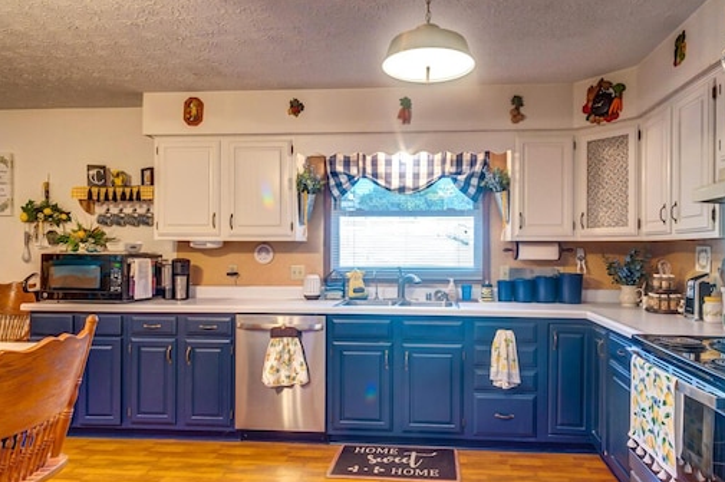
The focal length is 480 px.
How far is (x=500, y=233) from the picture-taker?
11.7ft

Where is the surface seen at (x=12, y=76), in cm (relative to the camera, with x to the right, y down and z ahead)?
(-238, -112, 348)

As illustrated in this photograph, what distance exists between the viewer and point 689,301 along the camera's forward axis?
2592 mm

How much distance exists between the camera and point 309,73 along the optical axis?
127 inches

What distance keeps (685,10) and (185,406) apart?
369 cm

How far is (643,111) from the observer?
2838 millimetres

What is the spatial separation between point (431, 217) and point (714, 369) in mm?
2398

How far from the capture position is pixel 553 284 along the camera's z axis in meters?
3.36

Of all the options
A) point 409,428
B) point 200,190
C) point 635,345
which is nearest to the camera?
point 635,345

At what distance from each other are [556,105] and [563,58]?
1.53 ft

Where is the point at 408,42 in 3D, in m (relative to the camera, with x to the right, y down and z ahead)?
(0.16, -0.70, 1.68)

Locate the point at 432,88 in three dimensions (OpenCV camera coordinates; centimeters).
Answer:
(51, -110, 342)

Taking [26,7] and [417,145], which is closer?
[26,7]

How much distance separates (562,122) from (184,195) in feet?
9.15

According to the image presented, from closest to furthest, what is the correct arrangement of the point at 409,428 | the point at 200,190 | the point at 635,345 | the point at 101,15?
the point at 635,345, the point at 101,15, the point at 409,428, the point at 200,190

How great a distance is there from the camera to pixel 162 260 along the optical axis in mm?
3892

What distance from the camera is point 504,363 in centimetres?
288

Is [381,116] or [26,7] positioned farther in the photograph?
[381,116]

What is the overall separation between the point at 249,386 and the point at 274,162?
1581 millimetres

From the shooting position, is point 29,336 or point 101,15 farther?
point 29,336

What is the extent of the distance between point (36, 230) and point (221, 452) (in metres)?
2.56

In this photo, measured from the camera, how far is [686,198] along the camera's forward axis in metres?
2.43

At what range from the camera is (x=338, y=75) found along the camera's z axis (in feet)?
10.6
